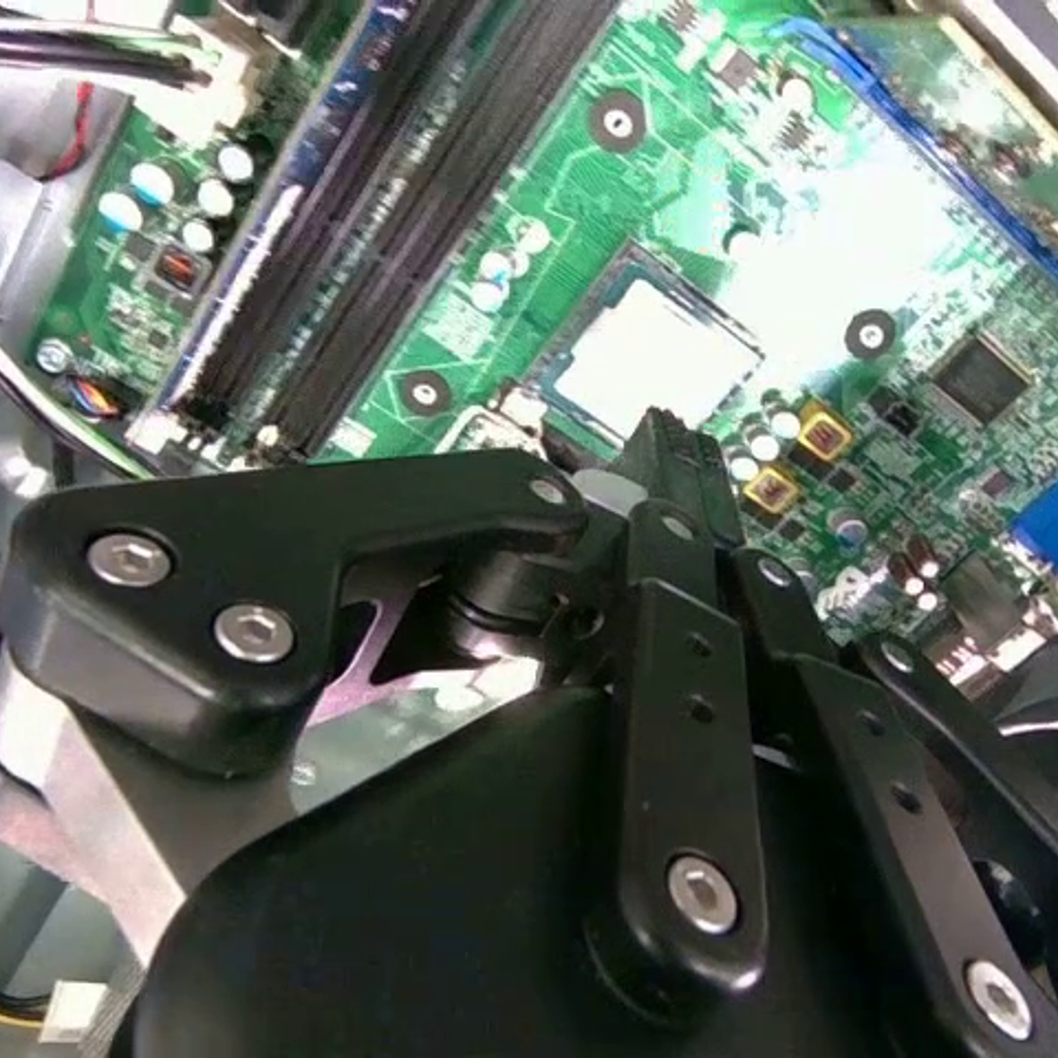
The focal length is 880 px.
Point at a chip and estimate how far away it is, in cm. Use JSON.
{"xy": [975, 375], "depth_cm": 20.7}
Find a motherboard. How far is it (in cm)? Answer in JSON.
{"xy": [794, 225], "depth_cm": 19.0}
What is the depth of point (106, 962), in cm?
22.1
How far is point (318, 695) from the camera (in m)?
0.071
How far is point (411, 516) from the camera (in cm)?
9.5
